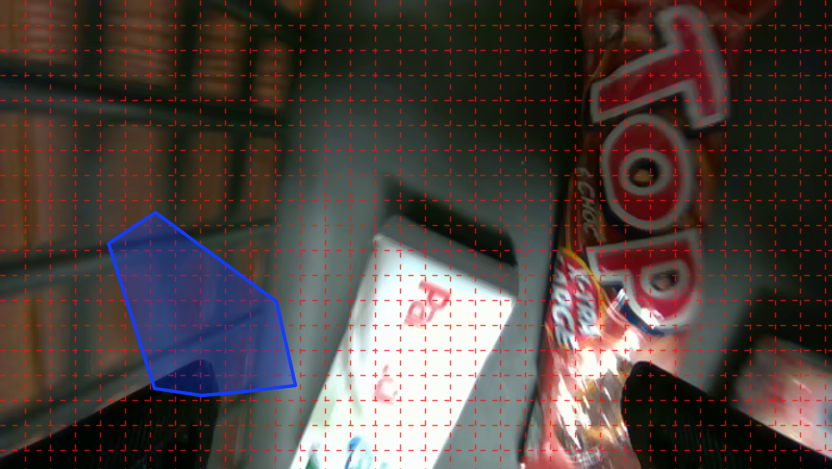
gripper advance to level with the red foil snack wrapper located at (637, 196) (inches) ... 2.0
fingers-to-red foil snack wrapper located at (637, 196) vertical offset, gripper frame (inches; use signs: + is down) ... -1.0
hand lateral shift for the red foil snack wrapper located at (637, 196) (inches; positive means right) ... 2.7
